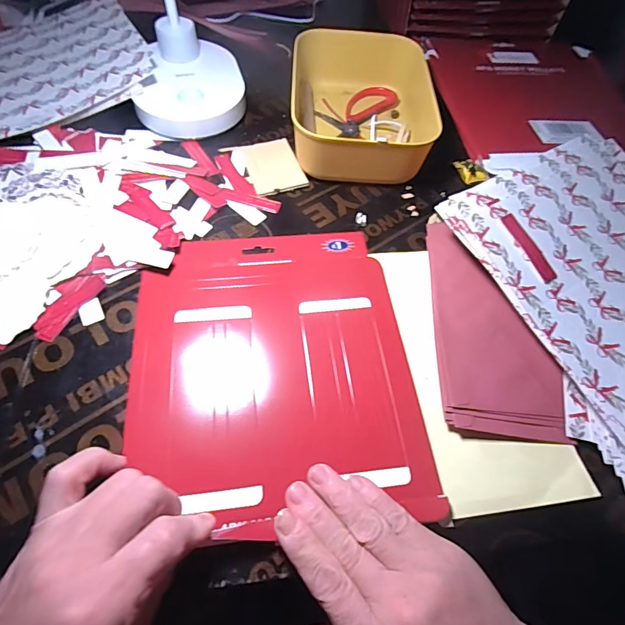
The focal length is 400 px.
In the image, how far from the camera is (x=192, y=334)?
1.015 ft

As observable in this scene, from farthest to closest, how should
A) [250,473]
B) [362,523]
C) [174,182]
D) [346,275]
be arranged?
[174,182], [346,275], [250,473], [362,523]

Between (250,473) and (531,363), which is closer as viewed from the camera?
(250,473)

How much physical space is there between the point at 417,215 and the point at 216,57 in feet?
0.995

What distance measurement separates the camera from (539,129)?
0.418 m

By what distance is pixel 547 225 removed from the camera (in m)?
0.324

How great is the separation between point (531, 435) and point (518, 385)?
0.036 m

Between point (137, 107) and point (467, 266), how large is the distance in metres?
0.366

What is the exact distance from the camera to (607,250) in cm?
32.5

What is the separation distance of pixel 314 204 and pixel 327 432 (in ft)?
0.712

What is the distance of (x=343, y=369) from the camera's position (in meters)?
0.303

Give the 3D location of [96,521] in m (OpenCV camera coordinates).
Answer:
(-0.104, 0.101, 0.194)

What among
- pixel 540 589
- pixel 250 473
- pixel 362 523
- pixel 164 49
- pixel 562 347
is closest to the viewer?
pixel 362 523

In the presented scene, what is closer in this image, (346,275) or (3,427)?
(3,427)

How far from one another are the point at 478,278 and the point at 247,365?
0.203 meters

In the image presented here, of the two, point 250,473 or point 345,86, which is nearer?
point 250,473

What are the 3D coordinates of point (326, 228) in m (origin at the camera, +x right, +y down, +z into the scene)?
(0.013, -0.079, 0.378)

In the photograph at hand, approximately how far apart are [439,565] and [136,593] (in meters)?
0.148

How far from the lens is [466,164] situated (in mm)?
415

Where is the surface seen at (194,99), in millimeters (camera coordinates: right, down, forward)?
(-125, -224, 426)

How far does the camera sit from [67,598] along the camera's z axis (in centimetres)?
16.8

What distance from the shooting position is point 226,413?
28.4cm

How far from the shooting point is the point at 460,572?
0.211 meters
